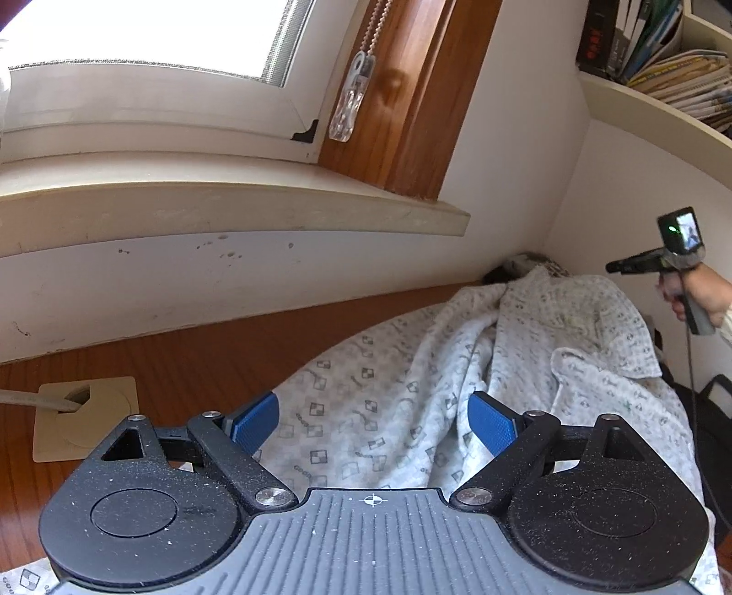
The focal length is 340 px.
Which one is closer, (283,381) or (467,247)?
(283,381)

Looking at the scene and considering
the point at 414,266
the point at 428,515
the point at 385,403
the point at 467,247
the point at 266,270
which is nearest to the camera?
the point at 428,515

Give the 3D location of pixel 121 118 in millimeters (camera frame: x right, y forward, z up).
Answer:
(-199, 177, 152)

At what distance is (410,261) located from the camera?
379 mm

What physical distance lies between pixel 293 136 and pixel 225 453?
31.3 cm

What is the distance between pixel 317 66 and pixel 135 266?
0.256 metres

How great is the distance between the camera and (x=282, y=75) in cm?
26.0

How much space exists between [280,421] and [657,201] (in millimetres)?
904

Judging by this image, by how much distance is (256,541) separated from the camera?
0.046m

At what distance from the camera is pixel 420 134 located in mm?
272

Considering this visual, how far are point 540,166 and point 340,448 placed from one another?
23.73 inches

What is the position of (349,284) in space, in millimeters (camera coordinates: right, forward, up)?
(-25, 324, 27)

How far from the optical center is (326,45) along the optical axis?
26.2cm

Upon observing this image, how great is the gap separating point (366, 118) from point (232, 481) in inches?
12.27

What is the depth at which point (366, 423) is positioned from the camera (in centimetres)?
19.2

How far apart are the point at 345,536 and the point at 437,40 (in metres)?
0.338

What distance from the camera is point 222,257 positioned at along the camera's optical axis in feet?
0.705

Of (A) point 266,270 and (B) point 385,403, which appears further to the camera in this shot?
(A) point 266,270

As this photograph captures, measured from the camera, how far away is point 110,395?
0.142 meters

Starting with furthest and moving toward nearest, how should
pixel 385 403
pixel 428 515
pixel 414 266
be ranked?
pixel 414 266 > pixel 385 403 > pixel 428 515

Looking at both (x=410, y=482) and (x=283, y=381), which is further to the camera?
(x=283, y=381)

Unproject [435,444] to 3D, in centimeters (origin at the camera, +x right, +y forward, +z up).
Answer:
(3.5, 18.7, -7.7)

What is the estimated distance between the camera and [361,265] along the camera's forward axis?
1.057 feet
